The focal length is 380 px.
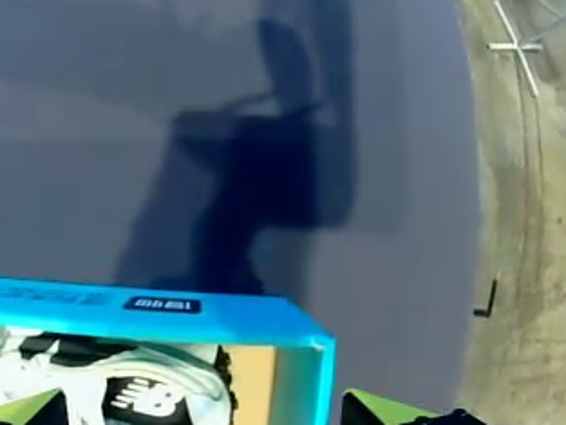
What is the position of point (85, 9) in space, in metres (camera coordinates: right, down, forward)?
(-0.201, -0.230, 0.336)

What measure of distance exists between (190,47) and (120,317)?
273mm

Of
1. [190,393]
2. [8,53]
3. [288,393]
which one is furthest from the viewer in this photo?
[8,53]

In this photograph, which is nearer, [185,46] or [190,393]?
[190,393]

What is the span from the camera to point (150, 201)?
340 millimetres

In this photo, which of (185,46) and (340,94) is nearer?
(185,46)

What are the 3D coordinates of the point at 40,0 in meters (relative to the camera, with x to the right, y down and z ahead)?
(-0.259, -0.256, 0.326)

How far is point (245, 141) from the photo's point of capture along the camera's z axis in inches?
14.24

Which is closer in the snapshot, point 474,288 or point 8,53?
point 8,53

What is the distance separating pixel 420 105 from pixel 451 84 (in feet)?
0.21

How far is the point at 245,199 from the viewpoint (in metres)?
0.36

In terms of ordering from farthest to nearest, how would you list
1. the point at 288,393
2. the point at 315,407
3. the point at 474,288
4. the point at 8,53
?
1. the point at 474,288
2. the point at 8,53
3. the point at 288,393
4. the point at 315,407

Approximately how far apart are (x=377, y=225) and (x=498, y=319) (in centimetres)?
131.5

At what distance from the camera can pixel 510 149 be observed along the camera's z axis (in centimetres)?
140.0

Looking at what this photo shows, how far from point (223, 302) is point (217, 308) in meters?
0.03

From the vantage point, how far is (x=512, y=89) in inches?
56.16

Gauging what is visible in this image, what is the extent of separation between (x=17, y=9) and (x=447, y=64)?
20.21 inches

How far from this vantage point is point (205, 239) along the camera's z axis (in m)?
0.35

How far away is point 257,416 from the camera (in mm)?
345

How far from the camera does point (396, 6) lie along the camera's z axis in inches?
16.19

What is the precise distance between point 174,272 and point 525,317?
1620mm

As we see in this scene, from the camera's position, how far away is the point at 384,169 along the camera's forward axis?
15.35 inches

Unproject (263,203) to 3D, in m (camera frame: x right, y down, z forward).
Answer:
(-0.019, -0.009, 0.361)
